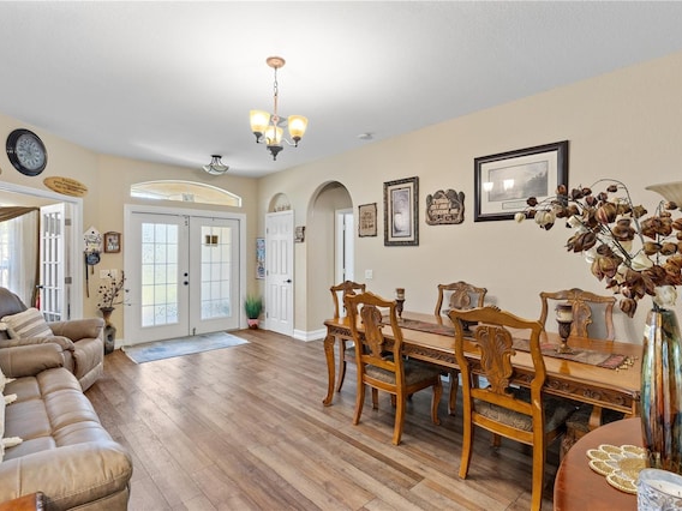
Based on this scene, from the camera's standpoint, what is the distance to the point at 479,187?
3697 mm

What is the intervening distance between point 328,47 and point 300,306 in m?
4.02

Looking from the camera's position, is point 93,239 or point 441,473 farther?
point 93,239

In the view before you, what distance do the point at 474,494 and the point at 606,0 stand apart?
111 inches

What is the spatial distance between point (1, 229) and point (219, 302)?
119 inches

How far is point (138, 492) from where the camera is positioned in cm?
207

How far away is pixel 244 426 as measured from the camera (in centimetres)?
291

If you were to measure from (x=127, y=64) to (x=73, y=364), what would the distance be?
2.59 metres

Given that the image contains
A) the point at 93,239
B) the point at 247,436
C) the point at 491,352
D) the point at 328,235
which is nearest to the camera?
the point at 491,352

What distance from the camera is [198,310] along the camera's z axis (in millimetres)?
5969

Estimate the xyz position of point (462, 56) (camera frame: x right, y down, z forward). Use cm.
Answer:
(85, -140, 266)

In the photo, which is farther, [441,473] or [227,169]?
[227,169]

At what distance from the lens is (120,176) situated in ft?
17.0

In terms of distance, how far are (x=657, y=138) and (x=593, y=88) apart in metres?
0.61

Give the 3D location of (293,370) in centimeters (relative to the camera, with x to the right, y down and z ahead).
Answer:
(-55, 132, 427)

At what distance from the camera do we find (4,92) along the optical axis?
3056 millimetres

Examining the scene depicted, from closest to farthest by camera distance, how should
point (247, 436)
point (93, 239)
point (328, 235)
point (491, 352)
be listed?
point (491, 352)
point (247, 436)
point (93, 239)
point (328, 235)

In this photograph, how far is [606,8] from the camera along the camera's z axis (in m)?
2.17

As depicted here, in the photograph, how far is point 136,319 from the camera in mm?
5323

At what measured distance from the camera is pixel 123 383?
12.4 ft

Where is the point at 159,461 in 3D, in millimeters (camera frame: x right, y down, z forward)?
(-1200, 1355, 2398)

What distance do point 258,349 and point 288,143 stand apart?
280cm

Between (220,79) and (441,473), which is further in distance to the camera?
(220,79)
